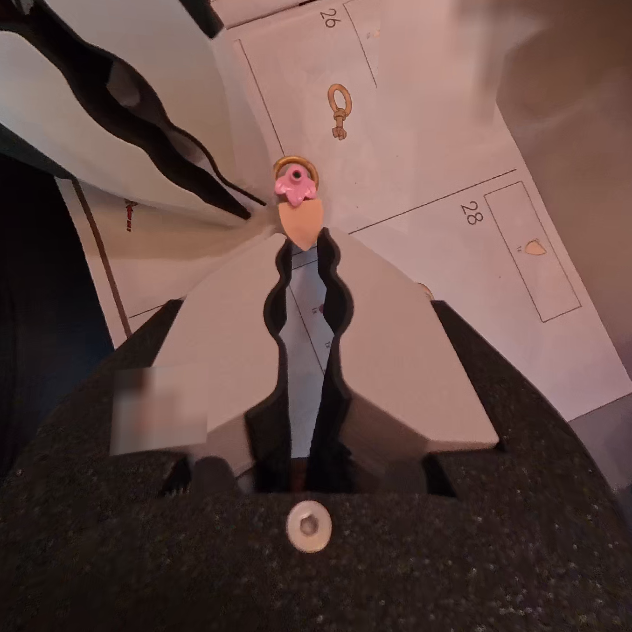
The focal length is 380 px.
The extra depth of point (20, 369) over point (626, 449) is 3.4 centimetres.
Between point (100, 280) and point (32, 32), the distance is 8.1 centimetres.
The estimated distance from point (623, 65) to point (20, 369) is 30.4 centimetres.
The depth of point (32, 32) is 8.5 centimetres.
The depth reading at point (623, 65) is 14.8 centimetres.
